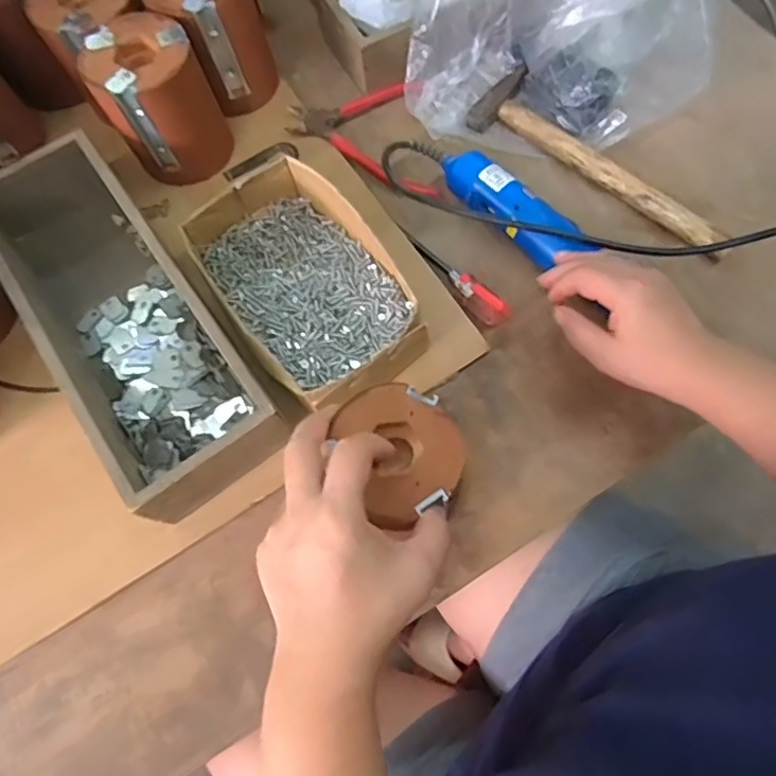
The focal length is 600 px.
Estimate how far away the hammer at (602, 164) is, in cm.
51.3
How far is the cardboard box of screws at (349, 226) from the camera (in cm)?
44.3
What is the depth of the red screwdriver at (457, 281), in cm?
47.2
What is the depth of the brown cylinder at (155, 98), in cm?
47.3
